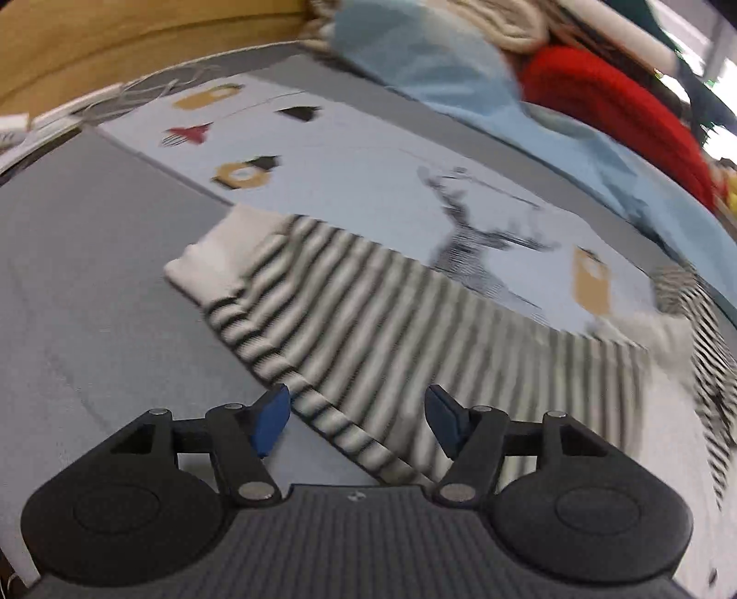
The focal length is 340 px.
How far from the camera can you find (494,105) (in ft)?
1.850

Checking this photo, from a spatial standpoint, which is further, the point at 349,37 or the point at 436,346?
the point at 349,37

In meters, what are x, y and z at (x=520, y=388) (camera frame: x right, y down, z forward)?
(0.116, 0.057, 0.224)

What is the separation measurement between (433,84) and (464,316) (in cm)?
56.0

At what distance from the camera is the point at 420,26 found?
496mm

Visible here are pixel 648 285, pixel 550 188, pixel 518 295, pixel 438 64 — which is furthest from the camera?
pixel 438 64

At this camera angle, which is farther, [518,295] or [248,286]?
[518,295]

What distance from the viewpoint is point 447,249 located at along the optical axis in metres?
0.317

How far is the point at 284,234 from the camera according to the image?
10.18 inches

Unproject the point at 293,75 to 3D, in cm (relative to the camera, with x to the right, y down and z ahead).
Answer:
(-13.3, -46.8, 56.3)

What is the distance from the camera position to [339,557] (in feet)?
0.143

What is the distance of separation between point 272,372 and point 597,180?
67.6cm

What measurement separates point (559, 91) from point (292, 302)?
2.262ft

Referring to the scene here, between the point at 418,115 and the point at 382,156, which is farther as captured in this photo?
the point at 418,115

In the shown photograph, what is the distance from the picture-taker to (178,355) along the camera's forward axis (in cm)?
20.6

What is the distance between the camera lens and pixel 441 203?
0.363 meters

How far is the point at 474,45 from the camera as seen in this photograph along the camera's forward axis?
0.503m

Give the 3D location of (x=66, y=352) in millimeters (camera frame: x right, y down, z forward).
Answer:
(-217, 32, 183)

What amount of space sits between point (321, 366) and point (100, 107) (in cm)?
61.9

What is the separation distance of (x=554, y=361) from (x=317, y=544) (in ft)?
0.822

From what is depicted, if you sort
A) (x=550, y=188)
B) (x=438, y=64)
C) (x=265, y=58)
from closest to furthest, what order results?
(x=550, y=188) < (x=438, y=64) < (x=265, y=58)

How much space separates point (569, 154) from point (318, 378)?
65.4cm

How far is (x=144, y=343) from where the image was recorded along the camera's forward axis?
20.4 centimetres
